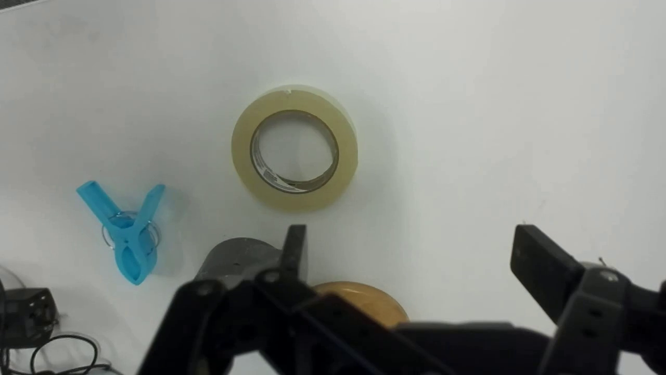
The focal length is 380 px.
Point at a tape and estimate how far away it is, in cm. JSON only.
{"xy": [287, 194], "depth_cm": 36.5}
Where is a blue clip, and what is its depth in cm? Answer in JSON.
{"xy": [135, 251], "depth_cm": 40.3}
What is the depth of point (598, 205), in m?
0.36
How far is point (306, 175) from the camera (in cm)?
37.4
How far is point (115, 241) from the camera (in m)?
0.40
